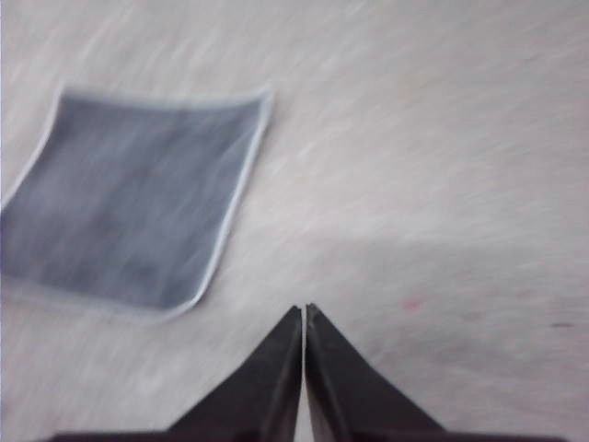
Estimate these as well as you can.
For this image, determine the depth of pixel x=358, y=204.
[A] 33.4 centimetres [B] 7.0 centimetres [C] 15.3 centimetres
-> A
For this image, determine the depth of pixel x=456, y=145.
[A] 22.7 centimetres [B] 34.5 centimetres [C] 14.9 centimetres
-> B
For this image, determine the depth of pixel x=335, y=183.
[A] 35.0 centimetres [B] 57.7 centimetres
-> A
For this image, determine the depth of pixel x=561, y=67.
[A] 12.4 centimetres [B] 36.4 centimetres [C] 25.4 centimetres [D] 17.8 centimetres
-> B
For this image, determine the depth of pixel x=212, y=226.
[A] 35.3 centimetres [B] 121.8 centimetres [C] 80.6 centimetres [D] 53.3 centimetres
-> A
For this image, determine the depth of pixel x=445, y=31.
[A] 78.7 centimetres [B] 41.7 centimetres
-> B
